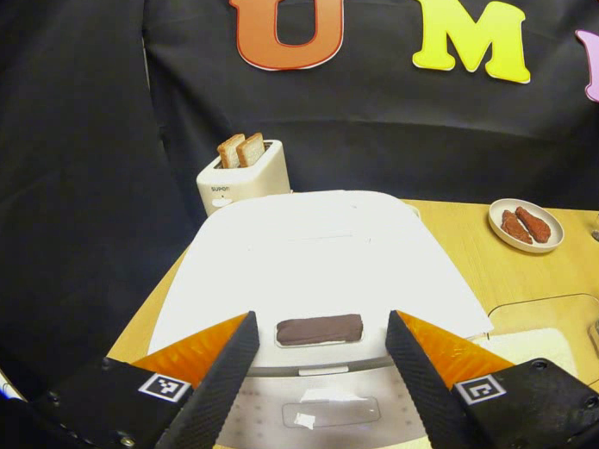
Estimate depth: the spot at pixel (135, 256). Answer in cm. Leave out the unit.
75.3
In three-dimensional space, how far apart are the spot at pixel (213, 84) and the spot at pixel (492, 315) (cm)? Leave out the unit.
81.3
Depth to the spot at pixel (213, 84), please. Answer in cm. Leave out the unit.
59.8
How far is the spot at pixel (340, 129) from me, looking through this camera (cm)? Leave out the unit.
64.5
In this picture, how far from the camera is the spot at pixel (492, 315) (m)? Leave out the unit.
0.307
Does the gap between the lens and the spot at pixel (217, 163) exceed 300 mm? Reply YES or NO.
YES
